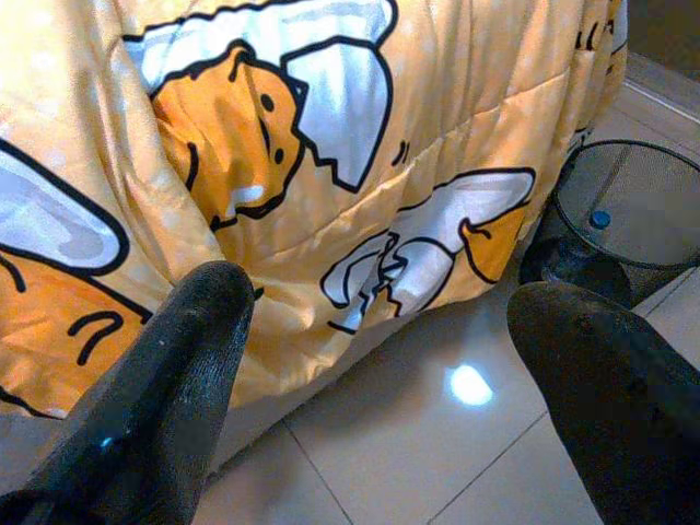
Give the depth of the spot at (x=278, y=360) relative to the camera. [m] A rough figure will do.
~0.41 m
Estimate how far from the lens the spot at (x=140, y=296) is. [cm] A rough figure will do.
~27 cm
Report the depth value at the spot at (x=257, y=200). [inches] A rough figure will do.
~13 in
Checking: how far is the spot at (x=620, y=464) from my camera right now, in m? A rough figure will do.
~0.07 m
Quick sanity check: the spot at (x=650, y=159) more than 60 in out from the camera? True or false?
false
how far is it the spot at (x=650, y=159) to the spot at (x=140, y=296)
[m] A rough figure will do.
~0.81 m
